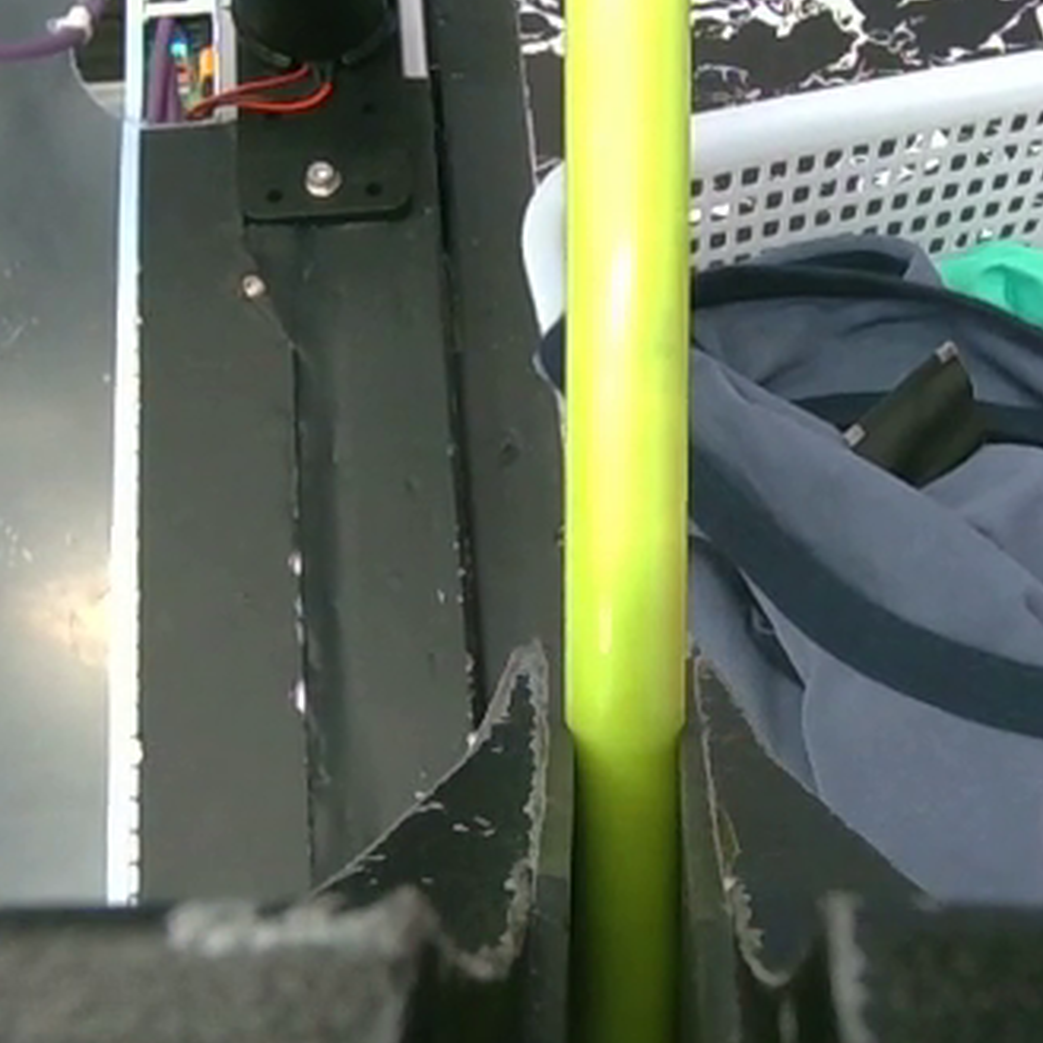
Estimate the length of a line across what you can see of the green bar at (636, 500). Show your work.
Physical size ~ 1.0 cm
Endpoints: (565, 500), (683, 500)
Size in pixels = 683 - 565 = 118 px
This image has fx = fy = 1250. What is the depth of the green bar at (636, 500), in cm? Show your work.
Depth = focal length * physical size / size in pixels = 1250 * 1.0 / 118 = 10.6 cm
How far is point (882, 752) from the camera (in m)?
0.295
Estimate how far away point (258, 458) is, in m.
0.472
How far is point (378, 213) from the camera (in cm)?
50.8
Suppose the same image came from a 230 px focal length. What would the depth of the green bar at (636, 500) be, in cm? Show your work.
Depth = focal length * physical size / size in pixels = 230 * 1.0 / 118 = 1.9 cm
